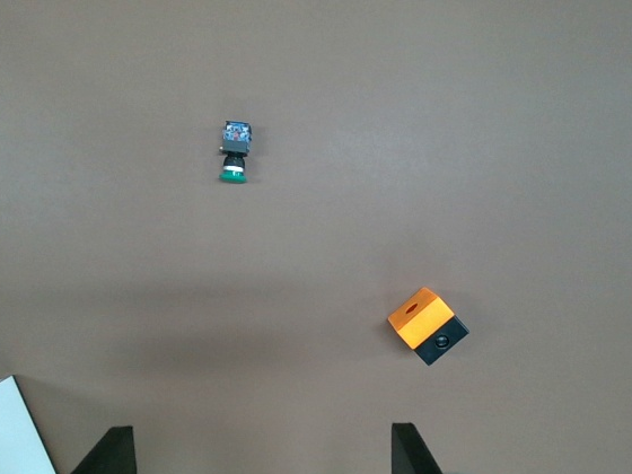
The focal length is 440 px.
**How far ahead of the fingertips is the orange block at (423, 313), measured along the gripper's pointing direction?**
Around 404 millimeters forward.

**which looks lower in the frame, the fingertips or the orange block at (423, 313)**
The fingertips are lower in the frame.

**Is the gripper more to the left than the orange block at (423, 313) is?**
yes

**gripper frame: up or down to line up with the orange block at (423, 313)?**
Move down.

